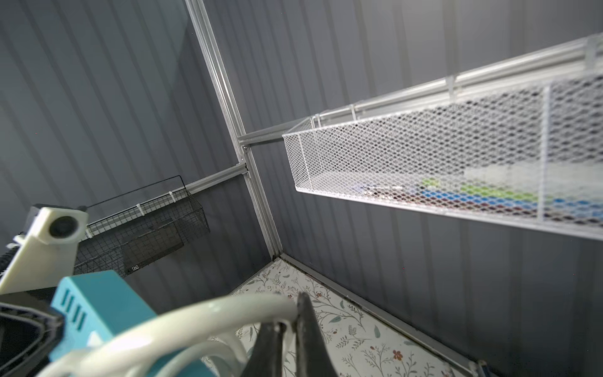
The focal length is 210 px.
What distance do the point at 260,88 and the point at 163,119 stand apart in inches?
12.69

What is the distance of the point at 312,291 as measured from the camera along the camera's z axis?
2.112ft

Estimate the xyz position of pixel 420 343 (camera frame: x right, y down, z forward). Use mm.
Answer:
(266, 306, 437)

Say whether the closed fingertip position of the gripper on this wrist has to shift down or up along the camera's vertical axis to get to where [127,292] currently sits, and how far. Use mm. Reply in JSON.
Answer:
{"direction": "down", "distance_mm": 29}

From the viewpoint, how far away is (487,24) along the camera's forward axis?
0.229m

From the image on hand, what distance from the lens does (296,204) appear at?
693 millimetres

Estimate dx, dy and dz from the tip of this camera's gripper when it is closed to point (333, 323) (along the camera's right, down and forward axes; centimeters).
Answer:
(10.3, 27.3, 43.5)

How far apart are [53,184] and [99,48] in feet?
1.154

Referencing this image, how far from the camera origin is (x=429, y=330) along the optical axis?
1.467ft

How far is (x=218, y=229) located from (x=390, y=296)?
583 millimetres

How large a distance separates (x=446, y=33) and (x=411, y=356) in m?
0.515

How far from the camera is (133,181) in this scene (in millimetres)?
624

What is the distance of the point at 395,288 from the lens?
0.481 m

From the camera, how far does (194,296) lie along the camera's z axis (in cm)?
73.8

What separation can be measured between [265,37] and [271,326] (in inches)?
23.07

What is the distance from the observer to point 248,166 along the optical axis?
0.815 meters

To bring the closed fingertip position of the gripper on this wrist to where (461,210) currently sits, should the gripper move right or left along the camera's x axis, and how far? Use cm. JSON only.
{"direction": "right", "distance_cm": 16.1}

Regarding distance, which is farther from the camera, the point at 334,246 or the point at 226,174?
the point at 226,174

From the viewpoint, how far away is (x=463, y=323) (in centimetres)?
38.2

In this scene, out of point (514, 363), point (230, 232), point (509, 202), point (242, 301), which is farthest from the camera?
point (230, 232)

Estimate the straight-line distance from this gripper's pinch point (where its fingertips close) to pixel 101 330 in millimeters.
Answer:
129

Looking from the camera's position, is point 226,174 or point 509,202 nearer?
point 509,202

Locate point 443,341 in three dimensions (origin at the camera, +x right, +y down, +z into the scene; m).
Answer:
(0.309, 0.297, 0.429)

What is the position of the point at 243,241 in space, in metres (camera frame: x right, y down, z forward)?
(-0.192, 0.207, 0.838)

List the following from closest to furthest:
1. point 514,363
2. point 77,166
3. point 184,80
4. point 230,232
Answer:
point 514,363 < point 77,166 < point 184,80 < point 230,232

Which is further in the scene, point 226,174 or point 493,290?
point 226,174

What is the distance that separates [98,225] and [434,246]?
2.622 feet
